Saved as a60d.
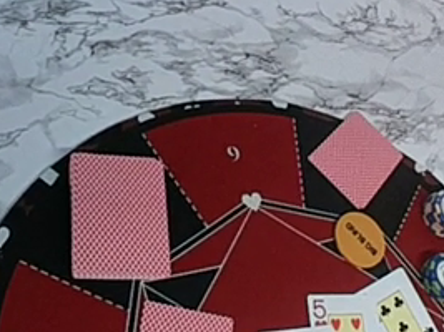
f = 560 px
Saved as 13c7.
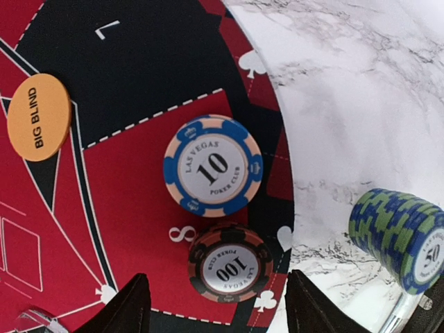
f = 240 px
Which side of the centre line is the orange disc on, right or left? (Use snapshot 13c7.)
left
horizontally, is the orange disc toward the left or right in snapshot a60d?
right
